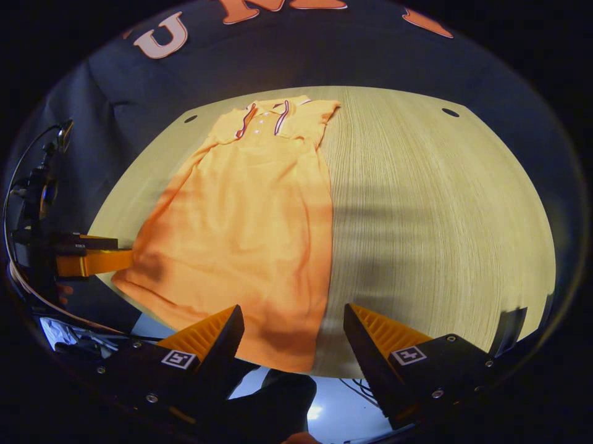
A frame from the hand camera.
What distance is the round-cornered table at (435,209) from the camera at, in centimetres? about 20.7 cm
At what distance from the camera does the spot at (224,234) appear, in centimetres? about 23.5 cm
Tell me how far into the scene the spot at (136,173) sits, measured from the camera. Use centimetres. about 42.7 cm
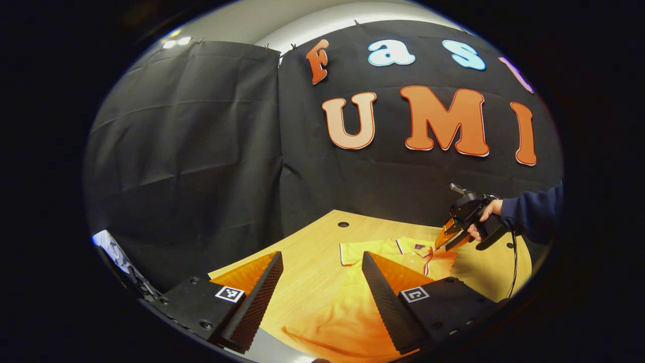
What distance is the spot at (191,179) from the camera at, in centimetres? about 52.6 cm
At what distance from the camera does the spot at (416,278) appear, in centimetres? about 8.4 cm
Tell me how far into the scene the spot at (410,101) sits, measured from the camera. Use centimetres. about 44.4 cm
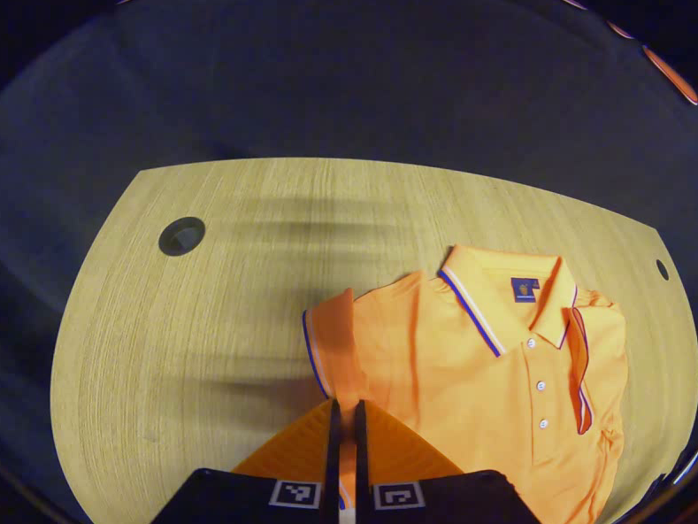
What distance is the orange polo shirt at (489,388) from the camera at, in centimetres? about 18.6 cm
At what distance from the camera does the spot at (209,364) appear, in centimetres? about 18.9 cm
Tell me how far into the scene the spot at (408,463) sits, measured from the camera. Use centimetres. about 7.2 cm
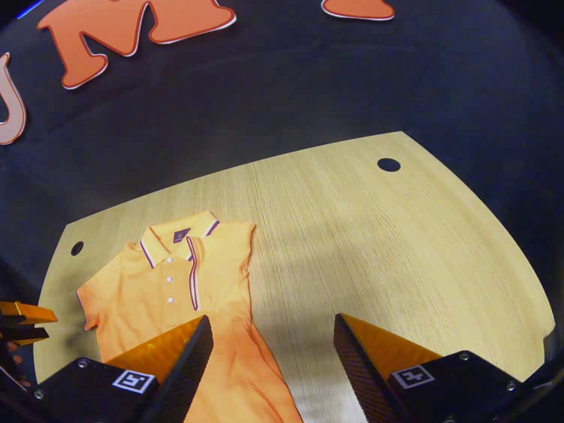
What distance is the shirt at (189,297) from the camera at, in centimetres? about 34.3 cm
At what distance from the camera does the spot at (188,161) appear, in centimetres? about 53.9 cm
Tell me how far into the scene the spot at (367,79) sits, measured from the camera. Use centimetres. about 42.1 cm
